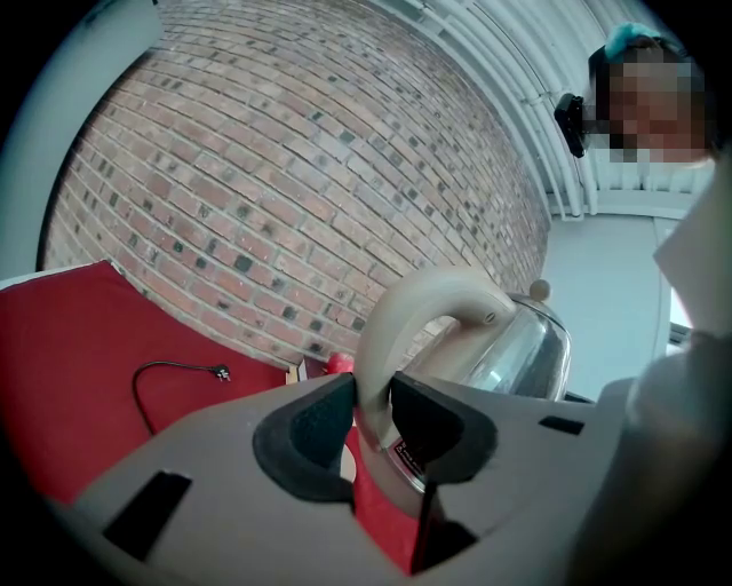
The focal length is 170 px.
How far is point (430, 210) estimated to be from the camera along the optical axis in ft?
1.836

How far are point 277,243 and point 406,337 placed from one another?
0.425 meters

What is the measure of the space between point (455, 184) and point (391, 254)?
0.415 m

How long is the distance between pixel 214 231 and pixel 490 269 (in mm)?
1075

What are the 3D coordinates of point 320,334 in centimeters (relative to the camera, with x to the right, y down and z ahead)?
(-14.0, 13.2, 49.5)

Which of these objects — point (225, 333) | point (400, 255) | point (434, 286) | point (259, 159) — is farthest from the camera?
point (400, 255)

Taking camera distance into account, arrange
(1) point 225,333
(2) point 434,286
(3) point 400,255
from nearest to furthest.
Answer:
(2) point 434,286 → (1) point 225,333 → (3) point 400,255

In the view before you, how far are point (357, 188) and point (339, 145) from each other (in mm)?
138

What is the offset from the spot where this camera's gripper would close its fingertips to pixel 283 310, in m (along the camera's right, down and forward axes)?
(-0.239, 0.002, 0.331)

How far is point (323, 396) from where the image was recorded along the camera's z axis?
73mm

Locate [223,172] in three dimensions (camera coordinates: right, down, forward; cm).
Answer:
(-36.4, -29.8, 30.9)

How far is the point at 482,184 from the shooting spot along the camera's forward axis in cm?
64.3

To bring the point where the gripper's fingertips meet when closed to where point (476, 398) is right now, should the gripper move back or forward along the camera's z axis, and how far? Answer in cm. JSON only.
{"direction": "back", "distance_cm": 4.6}

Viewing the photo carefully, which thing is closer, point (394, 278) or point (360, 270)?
point (360, 270)

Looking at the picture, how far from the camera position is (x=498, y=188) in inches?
27.38

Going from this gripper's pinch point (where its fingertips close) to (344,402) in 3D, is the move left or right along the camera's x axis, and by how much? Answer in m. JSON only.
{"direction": "left", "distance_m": 0.021}

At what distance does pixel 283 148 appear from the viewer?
352 mm

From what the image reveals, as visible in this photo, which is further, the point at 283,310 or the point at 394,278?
the point at 394,278

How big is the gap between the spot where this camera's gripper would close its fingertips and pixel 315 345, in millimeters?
433

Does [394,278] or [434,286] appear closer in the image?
[434,286]

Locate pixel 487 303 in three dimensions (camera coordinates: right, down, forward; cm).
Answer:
(7.6, 0.9, 9.7)

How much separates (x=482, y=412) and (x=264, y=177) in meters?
0.545

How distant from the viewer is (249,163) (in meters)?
0.331

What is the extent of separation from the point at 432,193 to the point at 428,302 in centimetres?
60.9

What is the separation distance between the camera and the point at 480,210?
663 millimetres

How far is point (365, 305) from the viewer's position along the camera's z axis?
533 millimetres

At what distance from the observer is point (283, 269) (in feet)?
1.383
